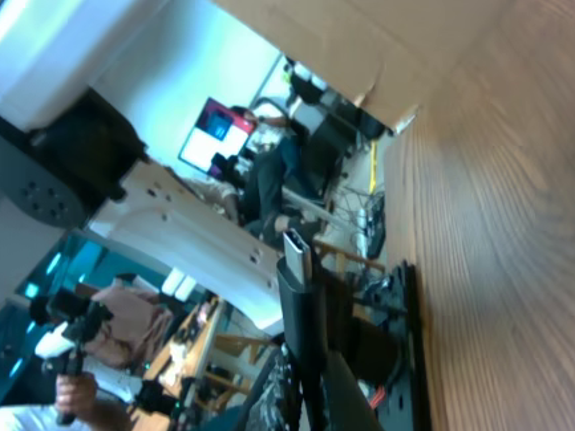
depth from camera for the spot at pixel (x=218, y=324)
169.7cm
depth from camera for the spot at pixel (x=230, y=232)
39.7cm
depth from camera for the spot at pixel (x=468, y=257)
48.6cm
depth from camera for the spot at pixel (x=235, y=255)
39.4cm
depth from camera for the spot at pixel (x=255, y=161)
236.5cm
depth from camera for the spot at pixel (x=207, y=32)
347.8cm
